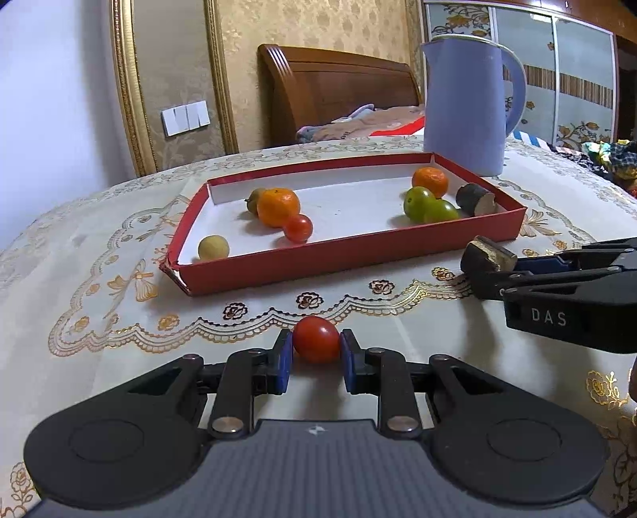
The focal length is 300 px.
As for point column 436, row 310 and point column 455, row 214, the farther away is point column 455, row 214.
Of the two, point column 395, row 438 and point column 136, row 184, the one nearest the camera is point column 395, row 438.
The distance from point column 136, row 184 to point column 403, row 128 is 123cm.
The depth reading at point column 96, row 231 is 37cm.
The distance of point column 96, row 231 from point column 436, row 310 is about 46cm.
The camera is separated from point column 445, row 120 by 41cm.
